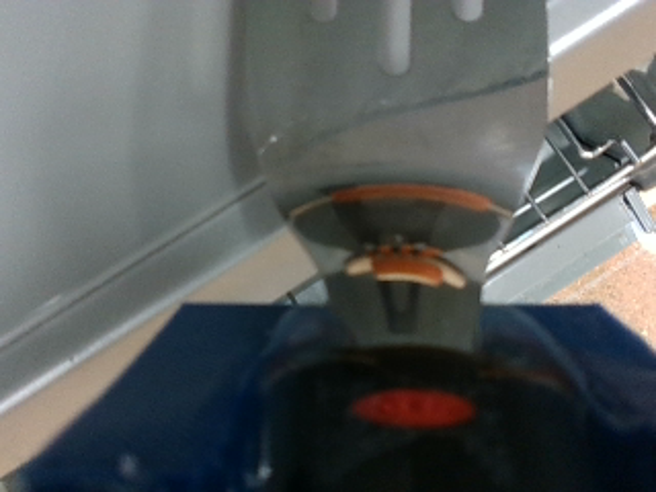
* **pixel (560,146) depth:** 10.3 inches
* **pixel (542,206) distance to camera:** 10.4 inches
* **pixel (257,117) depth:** 3.9 inches
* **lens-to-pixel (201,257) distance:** 4.3 inches
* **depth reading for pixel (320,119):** 3.7 inches
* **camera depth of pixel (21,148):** 4.5 inches
